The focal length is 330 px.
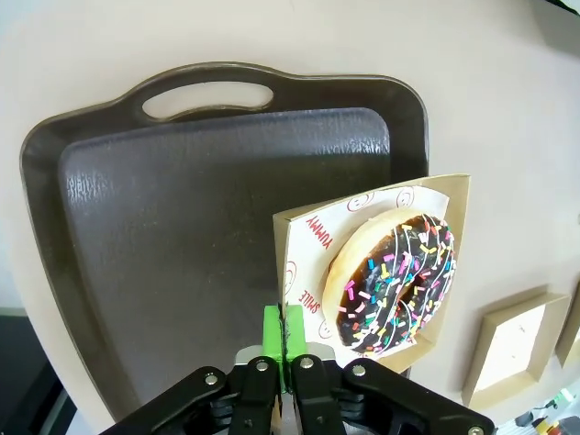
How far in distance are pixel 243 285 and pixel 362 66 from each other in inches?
7.33

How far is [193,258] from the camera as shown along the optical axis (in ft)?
0.79

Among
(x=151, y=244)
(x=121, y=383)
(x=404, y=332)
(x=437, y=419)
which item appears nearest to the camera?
(x=437, y=419)

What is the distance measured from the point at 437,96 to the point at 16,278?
1.310 ft

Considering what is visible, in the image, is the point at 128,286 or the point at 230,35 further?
the point at 128,286

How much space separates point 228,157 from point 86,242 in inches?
5.21

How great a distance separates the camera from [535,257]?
287 millimetres

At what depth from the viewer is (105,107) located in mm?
188

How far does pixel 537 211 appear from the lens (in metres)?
0.27

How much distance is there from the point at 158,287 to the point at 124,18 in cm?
20.7

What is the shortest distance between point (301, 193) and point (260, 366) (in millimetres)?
152

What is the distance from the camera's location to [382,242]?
0.498 ft

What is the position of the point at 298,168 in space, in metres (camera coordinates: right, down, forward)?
(0.006, -0.034, 0.231)

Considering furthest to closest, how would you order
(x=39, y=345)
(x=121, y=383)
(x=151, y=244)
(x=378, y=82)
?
(x=39, y=345), (x=121, y=383), (x=151, y=244), (x=378, y=82)

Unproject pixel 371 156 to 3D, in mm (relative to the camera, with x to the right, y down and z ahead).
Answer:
(59, -44, 234)

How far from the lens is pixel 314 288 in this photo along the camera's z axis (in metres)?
0.16

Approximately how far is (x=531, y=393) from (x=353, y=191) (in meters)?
0.47

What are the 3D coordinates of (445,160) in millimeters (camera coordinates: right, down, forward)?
(125, -46, 245)

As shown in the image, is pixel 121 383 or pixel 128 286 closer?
pixel 128 286

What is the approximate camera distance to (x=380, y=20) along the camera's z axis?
210 millimetres

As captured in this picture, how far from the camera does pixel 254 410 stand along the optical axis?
0.08m

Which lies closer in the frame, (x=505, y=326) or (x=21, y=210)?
(x=21, y=210)

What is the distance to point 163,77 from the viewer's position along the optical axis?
177 mm
